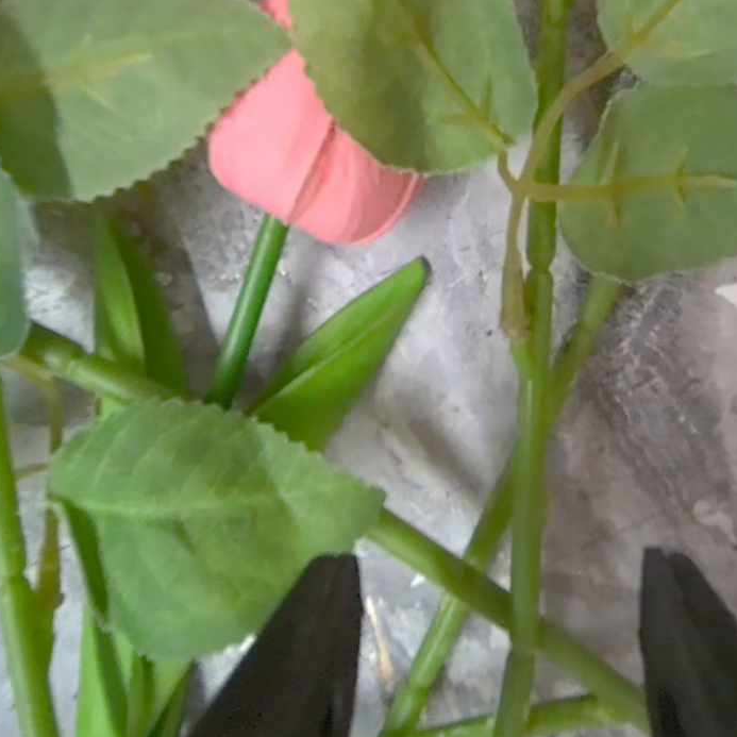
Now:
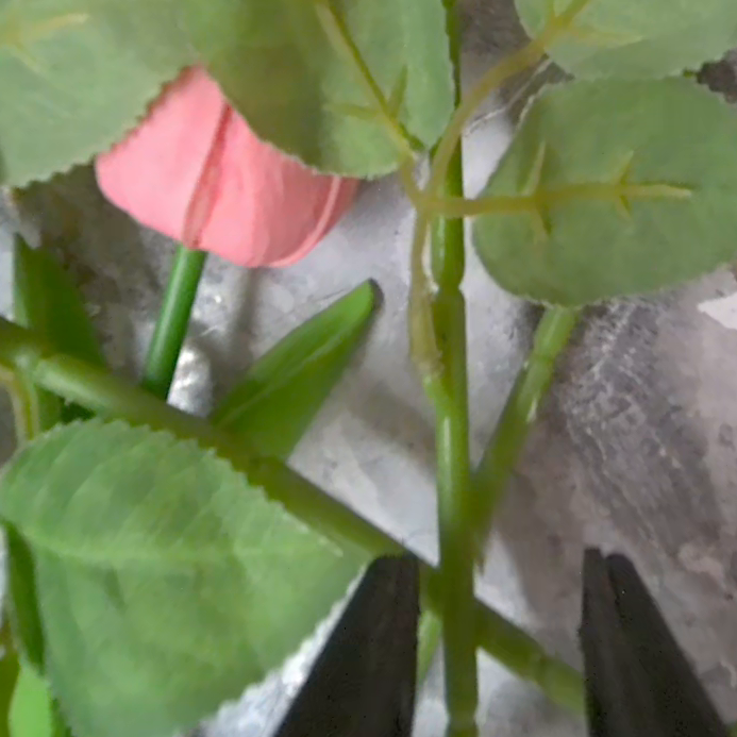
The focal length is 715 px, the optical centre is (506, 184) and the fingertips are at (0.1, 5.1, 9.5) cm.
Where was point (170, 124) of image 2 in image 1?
[289, 116]
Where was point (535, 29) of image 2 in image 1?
[615, 43]
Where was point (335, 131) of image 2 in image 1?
[437, 138]
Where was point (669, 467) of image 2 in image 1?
[687, 432]
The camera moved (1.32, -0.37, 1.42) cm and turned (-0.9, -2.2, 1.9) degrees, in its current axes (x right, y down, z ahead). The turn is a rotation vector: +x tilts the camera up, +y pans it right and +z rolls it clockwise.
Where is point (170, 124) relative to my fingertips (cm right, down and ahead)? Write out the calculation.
Match in image 1: (289, 116)
Lens distortion: small
With the camera's turn undone = (289, 116) rotated by (0.9, 2.2, -1.9) degrees = (316, 112)
Shift in x = 316 - 170 = 146 px
Pixels from centre = 316 - 506 = -190 px
Depth = (focal length * move right - pixels from centre * move ahead) / shift = (715 * 1.32 - (-190) * 1.42) / 146 = (943.8 - (-269.8)) / 146 = 1213.6 / 146 = 8.3 cm
Right of the camera = (x - centre x) * depth / focal length = (170 - 506) * 8.3 / 715 = -3.9 cm
Down from the camera = (y - centre y) * depth / focal length = (124 - 184) * 8.3 / 715 = -0.7 cm
Offset = (right, down, depth) - fingertips = (-3.9, -0.7, 8.3) - (0.1, 5.1, 9.5) = (-4.0, -5.8, -1.2) cm
Would closing now pinch that exact spot? no
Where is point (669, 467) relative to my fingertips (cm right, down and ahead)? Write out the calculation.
Match in image 1: (687, 432)
Lens distortion: small
With the camera's turn undone = (687, 432) rotated by (0.9, 2.2, -1.9) degrees = (723, 415)
Shift in x = 723 - 669 = 54 px
Pixels from centre = 723 - 506 = 217 px
Depth = (focal length * move right - pixels from centre * move ahead) / shift = (715 * 1.32 - 217 * 1.42) / 54 = (943.8 - 308.14) / 54 = 635.66 / 54 = 11.8 cm
Right of the camera ≈ 2.7 cm
Down from the camera ≈ 4.4 cm
Offset = (right, down, depth) - fingertips = (2.7, 4.4, 11.8) - (0.1, 5.1, 9.5) = (2.6, -0.7, 2.3) cm
Would closing now pinch that exact spot? no
